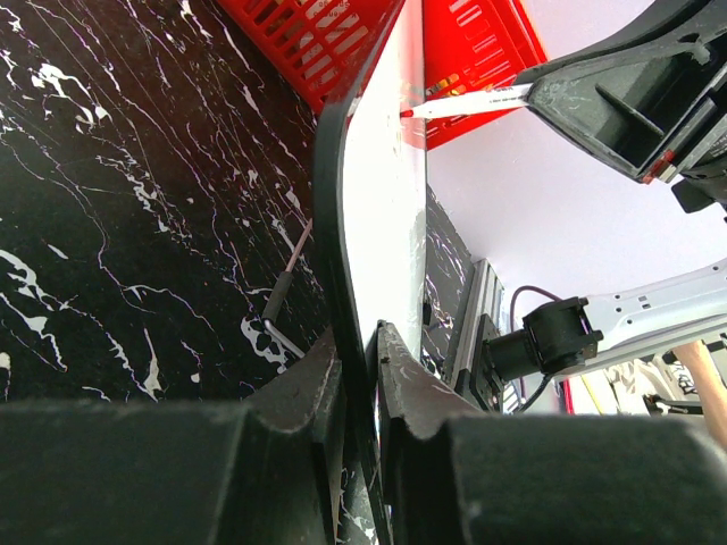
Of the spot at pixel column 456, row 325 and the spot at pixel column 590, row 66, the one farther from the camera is the spot at pixel column 456, row 325.
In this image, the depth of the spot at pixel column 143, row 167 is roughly 11 inches.
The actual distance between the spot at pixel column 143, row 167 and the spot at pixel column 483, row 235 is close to 27 inches.
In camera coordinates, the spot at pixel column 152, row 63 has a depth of 13 inches.
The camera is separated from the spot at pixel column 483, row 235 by 34 inches.
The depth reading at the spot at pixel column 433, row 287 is 24 inches.
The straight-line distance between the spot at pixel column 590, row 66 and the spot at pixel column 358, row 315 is 8 inches.
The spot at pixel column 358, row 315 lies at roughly 4 inches from the camera.
